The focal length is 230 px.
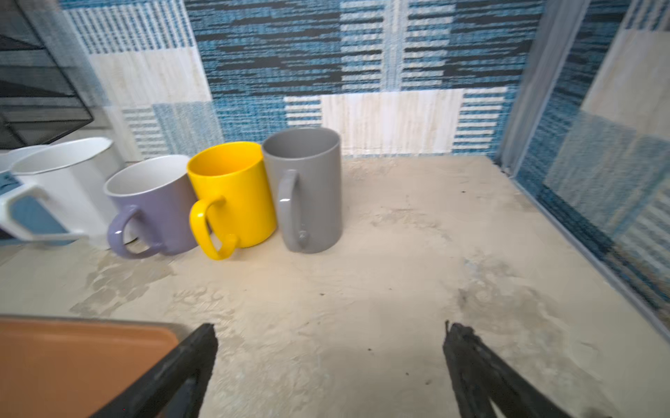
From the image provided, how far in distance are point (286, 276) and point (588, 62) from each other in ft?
1.515

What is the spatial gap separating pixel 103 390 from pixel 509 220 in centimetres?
42.9

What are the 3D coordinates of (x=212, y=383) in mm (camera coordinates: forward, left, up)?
(178, 90, -126)

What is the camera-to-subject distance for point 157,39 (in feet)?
1.338

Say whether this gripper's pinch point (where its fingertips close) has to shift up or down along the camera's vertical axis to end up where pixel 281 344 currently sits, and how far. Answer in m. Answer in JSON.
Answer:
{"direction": "down", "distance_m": 0.058}

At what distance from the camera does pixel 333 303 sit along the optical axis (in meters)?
0.223

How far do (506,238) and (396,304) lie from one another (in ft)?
0.530

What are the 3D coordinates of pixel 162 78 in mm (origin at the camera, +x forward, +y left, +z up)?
(442, 316, 224)

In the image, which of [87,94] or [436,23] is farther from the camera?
[87,94]

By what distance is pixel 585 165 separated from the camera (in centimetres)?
31.7

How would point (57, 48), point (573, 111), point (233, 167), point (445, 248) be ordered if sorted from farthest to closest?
point (57, 48) > point (573, 111) > point (233, 167) > point (445, 248)

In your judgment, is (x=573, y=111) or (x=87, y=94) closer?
(x=573, y=111)

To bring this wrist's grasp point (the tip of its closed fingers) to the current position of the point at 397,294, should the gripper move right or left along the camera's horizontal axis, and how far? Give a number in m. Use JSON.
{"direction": "right", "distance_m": 0.065}

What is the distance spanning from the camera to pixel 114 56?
427mm

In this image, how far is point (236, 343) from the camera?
0.654 ft

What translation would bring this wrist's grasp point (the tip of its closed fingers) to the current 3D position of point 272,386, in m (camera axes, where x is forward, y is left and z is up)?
(0.080, 0.042, -0.075)

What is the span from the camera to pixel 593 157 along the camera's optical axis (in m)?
0.307

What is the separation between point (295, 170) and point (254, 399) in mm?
166

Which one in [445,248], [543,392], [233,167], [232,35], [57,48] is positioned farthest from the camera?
[57,48]

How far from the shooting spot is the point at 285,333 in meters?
0.204

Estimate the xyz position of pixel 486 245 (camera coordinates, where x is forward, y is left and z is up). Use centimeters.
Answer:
(26.8, -17.7, -4.2)

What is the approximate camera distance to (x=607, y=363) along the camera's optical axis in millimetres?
173

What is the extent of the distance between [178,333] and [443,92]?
19.32 inches

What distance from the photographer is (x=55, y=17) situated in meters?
0.400

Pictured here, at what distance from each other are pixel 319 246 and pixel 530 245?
0.237m

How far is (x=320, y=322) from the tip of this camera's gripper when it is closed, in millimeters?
125

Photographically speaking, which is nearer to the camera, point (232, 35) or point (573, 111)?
point (573, 111)
